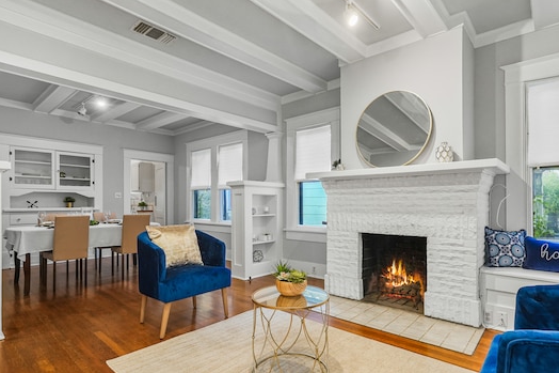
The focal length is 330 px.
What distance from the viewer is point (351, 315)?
319cm

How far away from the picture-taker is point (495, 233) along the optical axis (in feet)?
9.94

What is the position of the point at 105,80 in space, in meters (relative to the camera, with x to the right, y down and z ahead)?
(-1.72, -1.04, 3.41)

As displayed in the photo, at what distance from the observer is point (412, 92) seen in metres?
3.40

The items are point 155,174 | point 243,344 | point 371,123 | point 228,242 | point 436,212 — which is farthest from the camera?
point 155,174

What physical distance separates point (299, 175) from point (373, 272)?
187cm

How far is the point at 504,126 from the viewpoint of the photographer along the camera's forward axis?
10.5 feet

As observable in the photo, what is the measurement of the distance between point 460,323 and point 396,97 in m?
2.34

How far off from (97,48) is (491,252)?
426 centimetres

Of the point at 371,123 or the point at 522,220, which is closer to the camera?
the point at 522,220

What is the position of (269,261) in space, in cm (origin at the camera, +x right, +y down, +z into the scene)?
(-15, 118, 516)

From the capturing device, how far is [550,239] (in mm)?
2950

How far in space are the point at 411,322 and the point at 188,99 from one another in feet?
11.6

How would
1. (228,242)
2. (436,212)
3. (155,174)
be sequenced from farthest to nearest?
(155,174) > (228,242) > (436,212)

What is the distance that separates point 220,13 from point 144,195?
7.46 meters

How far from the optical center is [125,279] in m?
4.83

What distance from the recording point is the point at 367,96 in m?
3.74

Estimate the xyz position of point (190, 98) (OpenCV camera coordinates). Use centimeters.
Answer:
(-109, -108, 420)

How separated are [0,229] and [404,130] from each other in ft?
12.7

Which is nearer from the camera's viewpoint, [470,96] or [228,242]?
[470,96]

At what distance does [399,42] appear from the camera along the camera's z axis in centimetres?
347

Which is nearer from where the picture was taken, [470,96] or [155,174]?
[470,96]

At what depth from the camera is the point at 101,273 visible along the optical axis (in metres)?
5.25
